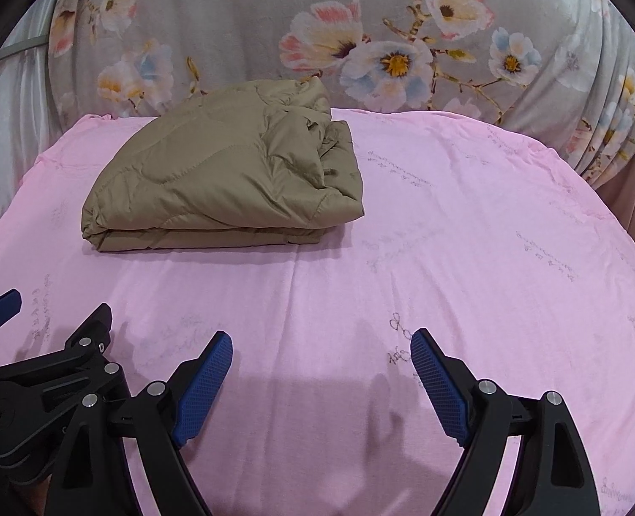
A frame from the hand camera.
Find the distance between the pink sheet at (x=447, y=244) and the camera. 218 millimetres
Can you tell how far point (x=383, y=70) is from the camera? 460 millimetres
Is it point (x=241, y=416) or point (x=216, y=192) that's farther from the camera? point (x=216, y=192)
